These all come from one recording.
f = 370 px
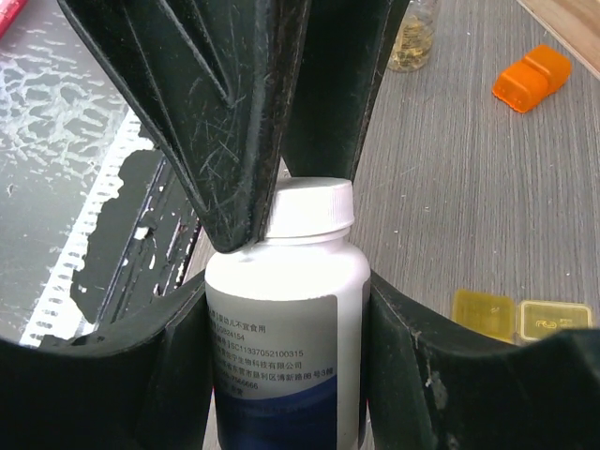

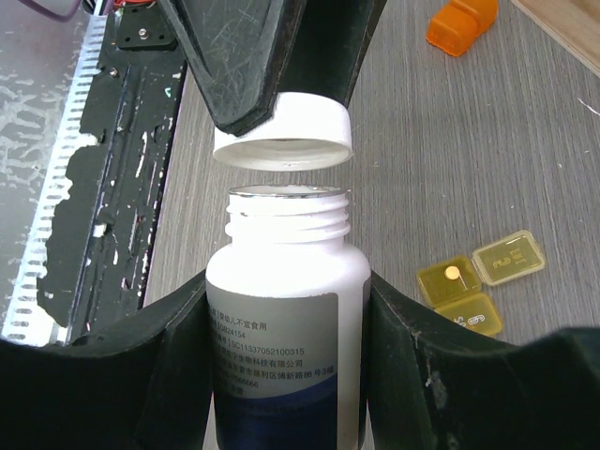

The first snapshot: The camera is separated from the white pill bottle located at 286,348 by 9.3 cm.
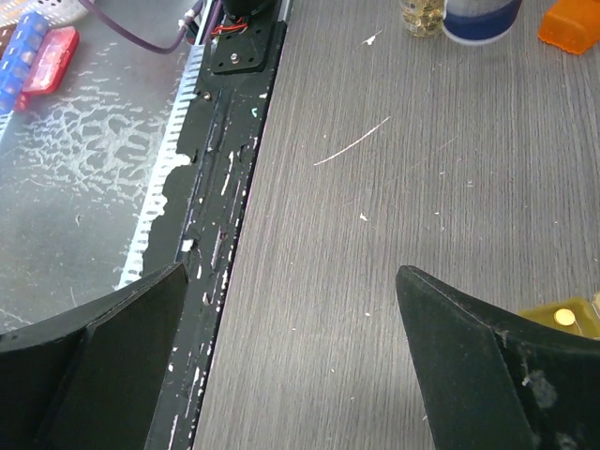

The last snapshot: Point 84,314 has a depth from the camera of 9.3 cm.
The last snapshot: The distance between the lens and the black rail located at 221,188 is 37.2 cm.
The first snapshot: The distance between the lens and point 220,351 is 10.2 cm.
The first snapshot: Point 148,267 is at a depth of 33.2 cm.
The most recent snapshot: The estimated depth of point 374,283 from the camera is 28.6 cm.
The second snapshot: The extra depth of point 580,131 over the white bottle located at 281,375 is 20.9 cm.
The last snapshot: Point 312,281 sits 30.5 cm from the camera.
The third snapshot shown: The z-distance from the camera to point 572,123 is 27.0 cm.
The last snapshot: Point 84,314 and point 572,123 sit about 33.0 cm from each other.
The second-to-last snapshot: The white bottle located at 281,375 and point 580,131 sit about 34.1 cm from each other.
